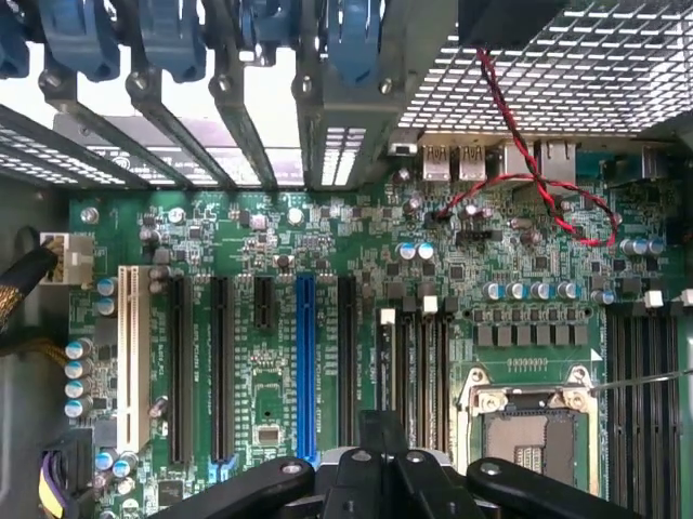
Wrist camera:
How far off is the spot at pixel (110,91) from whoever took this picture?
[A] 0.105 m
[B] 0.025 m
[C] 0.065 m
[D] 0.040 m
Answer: [A]
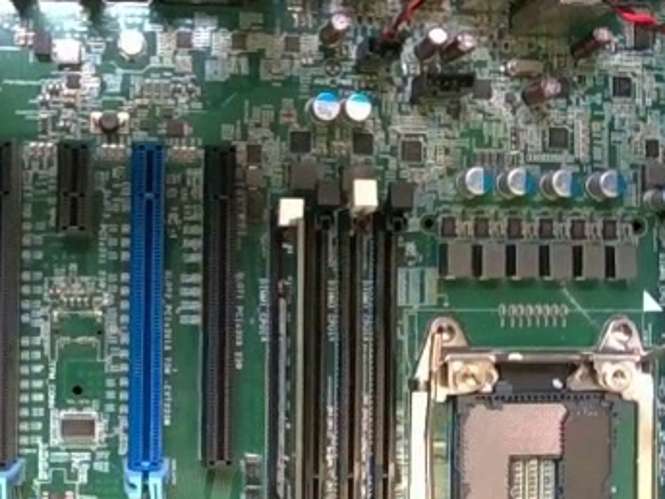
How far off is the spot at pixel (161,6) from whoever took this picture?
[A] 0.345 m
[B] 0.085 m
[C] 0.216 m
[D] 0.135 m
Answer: [C]
